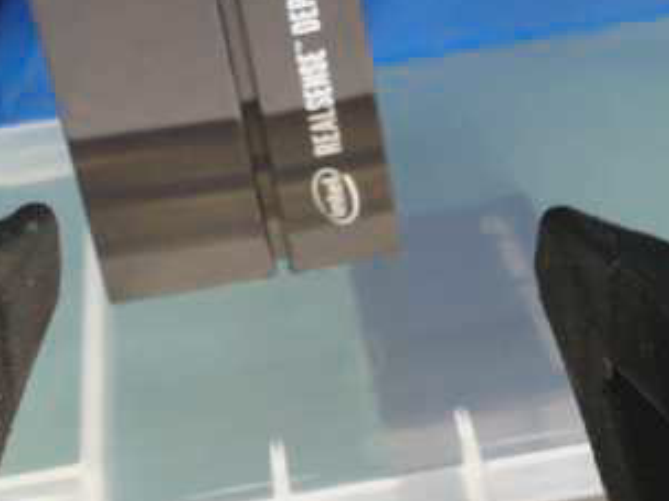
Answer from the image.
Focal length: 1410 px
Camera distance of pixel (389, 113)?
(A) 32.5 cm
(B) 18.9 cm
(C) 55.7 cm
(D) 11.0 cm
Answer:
A
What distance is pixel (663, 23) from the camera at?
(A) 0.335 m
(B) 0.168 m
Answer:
A
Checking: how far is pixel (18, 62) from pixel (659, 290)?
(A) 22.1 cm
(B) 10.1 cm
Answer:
A
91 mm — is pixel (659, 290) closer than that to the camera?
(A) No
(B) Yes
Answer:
A
